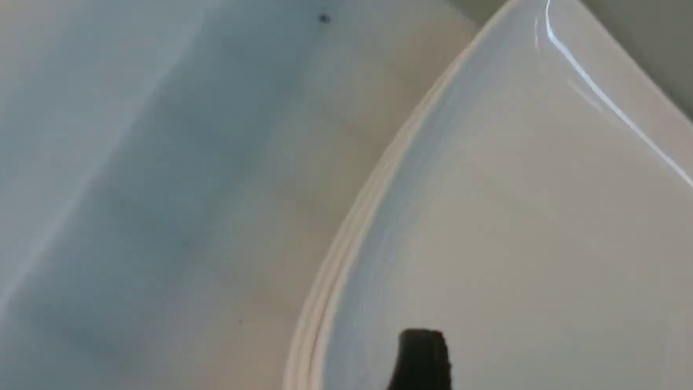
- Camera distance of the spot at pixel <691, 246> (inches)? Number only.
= 12.7
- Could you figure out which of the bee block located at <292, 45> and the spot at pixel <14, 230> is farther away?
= no bee block in view
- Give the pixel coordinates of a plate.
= <563, 225>
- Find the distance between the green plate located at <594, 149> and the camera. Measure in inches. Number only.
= no green plate visible
